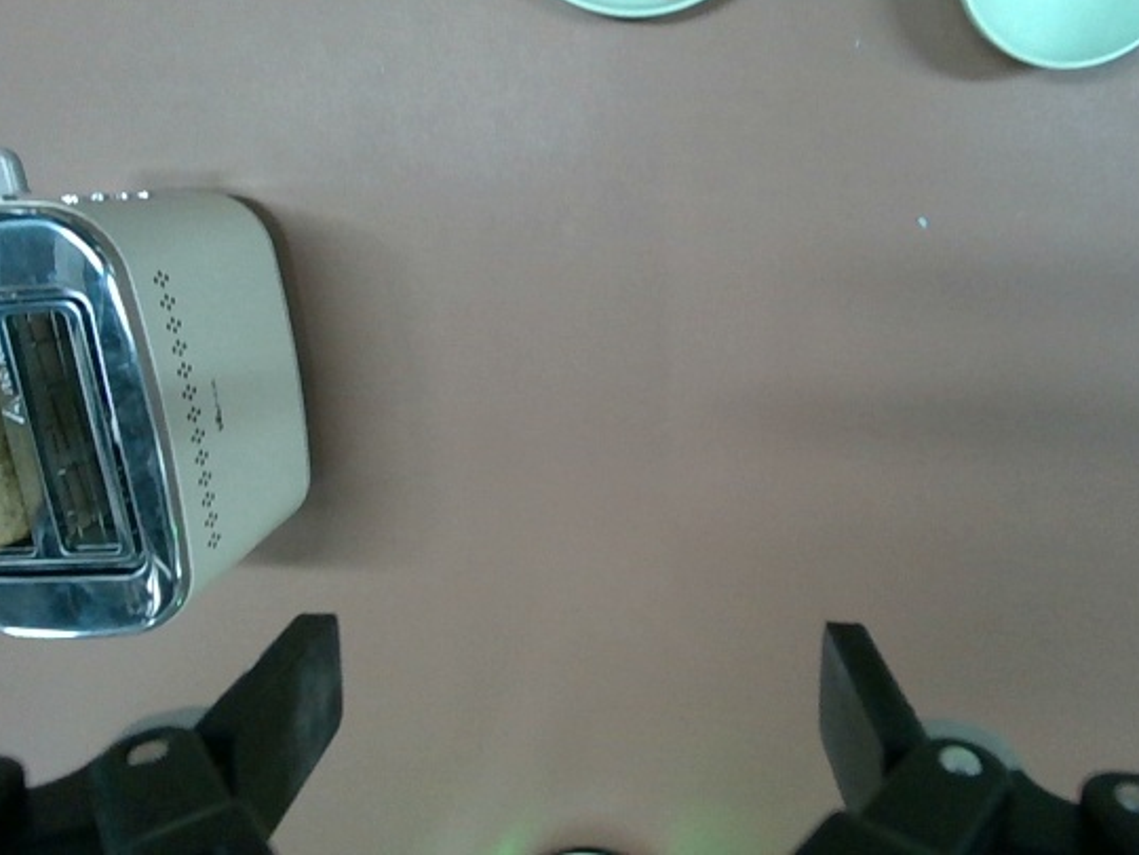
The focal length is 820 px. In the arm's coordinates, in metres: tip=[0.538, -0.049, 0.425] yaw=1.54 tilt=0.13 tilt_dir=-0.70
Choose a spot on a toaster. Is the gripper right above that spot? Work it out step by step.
Toaster: pixel (123, 315)
Spot straight below the gripper: (668, 331)
Error right in the image ≈ -0.279 m
Error up in the image ≈ 0.036 m
Image right, in the arm's axes = (cos(yaw), sin(yaw)) = (cos(1.54), sin(1.54)) = (0.031, 1.000)
Image up, in the arm's axes = (-sin(yaw), cos(yaw)) = (-1.000, 0.031)
Move = error right * image right + error up * image up = -0.279 * (0.031, 1.000) + 0.036 * (-1.000, 0.031) = (-0.045, -0.278) m
Target = tip + move = (0.538, -0.049) + (-0.045, -0.278) = (0.493, -0.327) m
Distance to move = sqrt((-0.045)^2 + (-0.278)^2) = 0.282 m
Lined up (within 0.02 m)? 0.282 >= 0.02, so no
